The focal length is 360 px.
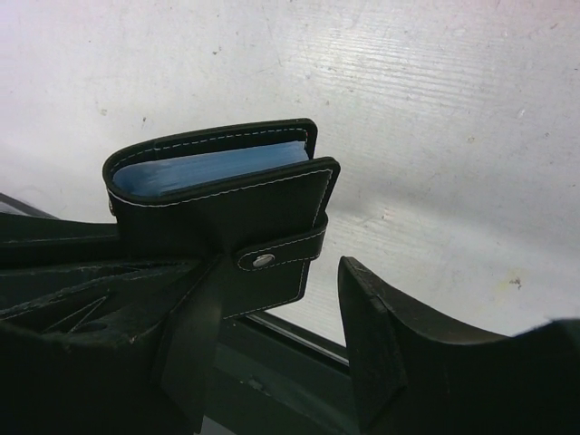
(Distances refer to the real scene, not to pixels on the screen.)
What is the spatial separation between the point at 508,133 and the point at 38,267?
0.872 feet

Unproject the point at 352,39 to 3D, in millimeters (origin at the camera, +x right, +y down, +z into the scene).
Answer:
(46, -128, 256)

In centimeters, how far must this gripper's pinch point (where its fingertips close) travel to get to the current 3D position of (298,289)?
4.5

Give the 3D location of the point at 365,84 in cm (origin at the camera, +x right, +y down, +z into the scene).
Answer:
(5.7, -9.6, 26.0)

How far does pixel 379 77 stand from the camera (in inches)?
10.05

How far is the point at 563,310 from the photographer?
0.795 ft

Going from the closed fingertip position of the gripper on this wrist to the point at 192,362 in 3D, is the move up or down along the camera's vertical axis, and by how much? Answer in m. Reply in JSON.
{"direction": "down", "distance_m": 0.020}

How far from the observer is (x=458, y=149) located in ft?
0.806

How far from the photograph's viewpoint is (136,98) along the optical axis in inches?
13.35

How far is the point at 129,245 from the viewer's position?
0.417 feet

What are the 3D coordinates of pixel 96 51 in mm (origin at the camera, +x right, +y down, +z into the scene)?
(-187, -161, 345)

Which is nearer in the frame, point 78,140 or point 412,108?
point 412,108

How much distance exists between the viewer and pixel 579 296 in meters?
0.237

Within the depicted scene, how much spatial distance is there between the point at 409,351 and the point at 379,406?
28mm

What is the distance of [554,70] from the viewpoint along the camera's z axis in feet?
0.711

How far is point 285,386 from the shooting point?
1.130 feet

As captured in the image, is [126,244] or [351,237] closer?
[126,244]

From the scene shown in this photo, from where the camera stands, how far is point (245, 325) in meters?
0.349

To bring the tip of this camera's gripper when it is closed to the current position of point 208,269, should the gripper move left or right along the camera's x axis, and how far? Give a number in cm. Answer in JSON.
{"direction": "left", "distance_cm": 2.4}

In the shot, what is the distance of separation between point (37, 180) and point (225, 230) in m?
0.401

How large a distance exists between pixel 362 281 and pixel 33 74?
0.443 meters

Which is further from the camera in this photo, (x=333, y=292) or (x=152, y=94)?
(x=152, y=94)

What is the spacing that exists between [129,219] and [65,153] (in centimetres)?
35.0

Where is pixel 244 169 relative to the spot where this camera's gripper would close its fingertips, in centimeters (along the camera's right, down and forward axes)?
(-1.2, -3.5, -3.0)

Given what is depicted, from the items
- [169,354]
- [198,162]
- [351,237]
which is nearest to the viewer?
[169,354]

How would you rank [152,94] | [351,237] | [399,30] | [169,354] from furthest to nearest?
[152,94], [351,237], [399,30], [169,354]

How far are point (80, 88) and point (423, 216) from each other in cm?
35.5
